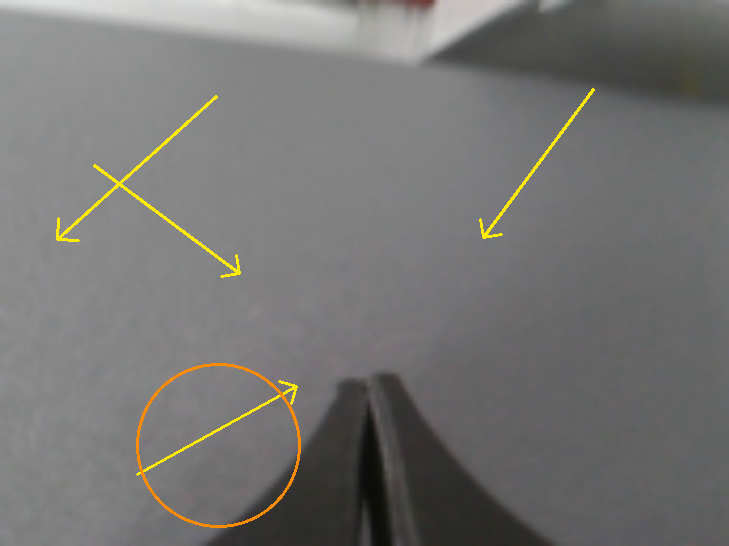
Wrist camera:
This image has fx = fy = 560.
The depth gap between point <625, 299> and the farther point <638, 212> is 66 mm.
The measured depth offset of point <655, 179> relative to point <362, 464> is 319 mm.
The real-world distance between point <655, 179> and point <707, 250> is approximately 77 mm.
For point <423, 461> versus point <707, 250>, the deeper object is point <707, 250>.
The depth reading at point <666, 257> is 339 mm.
